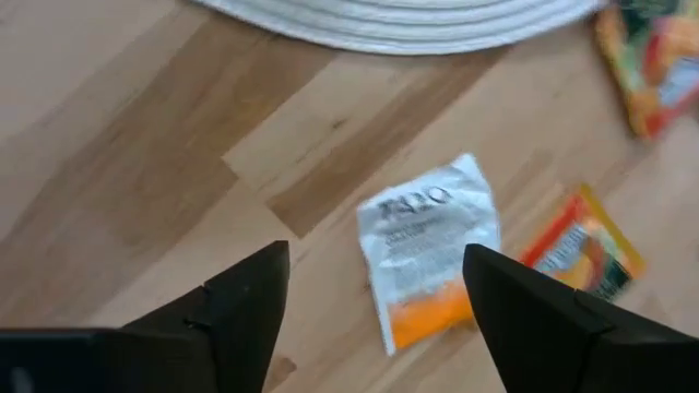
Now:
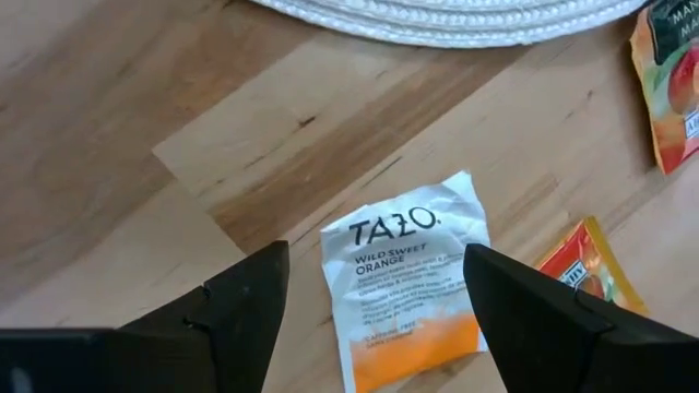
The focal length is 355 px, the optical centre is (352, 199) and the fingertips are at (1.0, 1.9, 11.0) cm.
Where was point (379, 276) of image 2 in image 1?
[406, 246]
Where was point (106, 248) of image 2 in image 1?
[191, 238]
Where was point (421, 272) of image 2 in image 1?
[440, 241]
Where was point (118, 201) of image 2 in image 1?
[198, 200]
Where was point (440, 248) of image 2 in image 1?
[455, 219]
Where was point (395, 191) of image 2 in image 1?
[413, 174]
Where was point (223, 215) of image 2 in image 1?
[277, 205]
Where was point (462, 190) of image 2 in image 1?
[468, 169]
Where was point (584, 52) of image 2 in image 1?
[560, 45]
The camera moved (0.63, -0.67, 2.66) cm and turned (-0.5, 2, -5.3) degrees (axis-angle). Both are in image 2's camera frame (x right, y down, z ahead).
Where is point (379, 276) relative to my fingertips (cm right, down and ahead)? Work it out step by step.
Match in image 1: (406, 246)
Lens distortion: small
Without the rotation = (406, 246) rotated by (0.5, -2, 5.3) degrees = (389, 247)
Shift in y = 247 - 276 = -29 px
Pixels from centre = 247 - 199 = 48 px
Depth = (focal length * move down - pixels from centre * move ahead) / shift = (355 * (-0.67) - 48 * 2.66) / (-29) = (-237.85 - 127.68) / (-29) = -365.53 / (-29) = 12.6 cm
Right of the camera = (x - centre x) * depth / focal length = (379 - 352) * 12.6 / 355 = 1.0 cm
Down from the camera = (y - centre y) * depth / focal length = (276 - 199) * 12.6 / 355 = 2.7 cm
Offset = (right, down, depth) - fingertips = (1.0, 2.7, 12.6) - (1.0, 1.9, 11.0) = (0.0, 0.8, 1.6) cm
Would closing now pinch that exact spot? maybe
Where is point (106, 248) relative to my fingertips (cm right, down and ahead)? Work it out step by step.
Match in image 1: (191, 238)
Lens distortion: small
Without the rotation = (191, 238) rotated by (0.5, -2, 5.3) degrees = (173, 220)
Shift in x = 173 - 106 = 67 px
Pixels from centre = 173 - 352 = -179 px
Depth = (focal length * move right - pixels from centre * move ahead) / shift = (355 * 0.63 - (-179) * 2.66) / 67 = (223.65 - (-476.14)) / 67 = 699.79 / 67 = 10.4 cm
Right of the camera = (x - centre x) * depth / focal length = (106 - 352) * 10.4 / 355 = -7.2 cm
Down from the camera = (y - centre y) * depth / focal length = (248 - 199) * 10.4 / 355 = 1.4 cm
Offset = (right, down, depth) - fingertips = (-7.2, 1.4, 10.4) - (1.0, 1.9, 11.0) = (-8.2, -0.5, -0.6) cm
Would closing now pinch that exact spot? no
